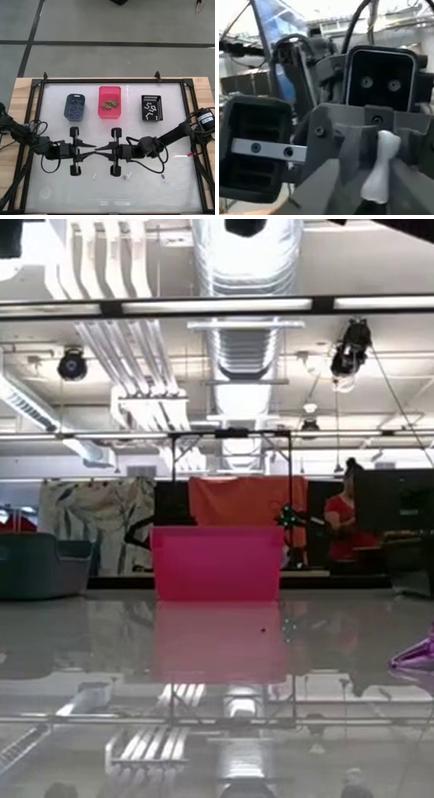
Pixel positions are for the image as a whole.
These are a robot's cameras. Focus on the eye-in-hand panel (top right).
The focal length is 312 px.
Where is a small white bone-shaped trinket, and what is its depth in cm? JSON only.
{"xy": [381, 166], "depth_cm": 10.9}
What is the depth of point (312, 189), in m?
0.079
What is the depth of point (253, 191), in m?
0.182
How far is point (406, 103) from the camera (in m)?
0.208
